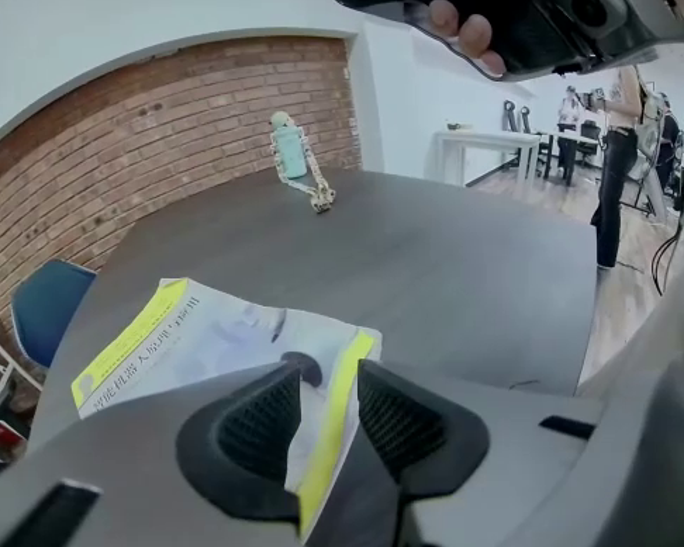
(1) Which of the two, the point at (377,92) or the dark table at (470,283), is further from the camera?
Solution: the point at (377,92)
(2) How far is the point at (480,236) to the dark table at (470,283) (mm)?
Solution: approx. 102 millimeters
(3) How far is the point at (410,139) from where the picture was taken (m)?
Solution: approx. 1.388 meters
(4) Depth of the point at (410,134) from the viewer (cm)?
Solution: approx. 135.9 centimeters
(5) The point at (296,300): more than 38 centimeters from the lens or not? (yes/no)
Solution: no
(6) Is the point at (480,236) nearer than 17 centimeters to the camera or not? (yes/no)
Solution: no
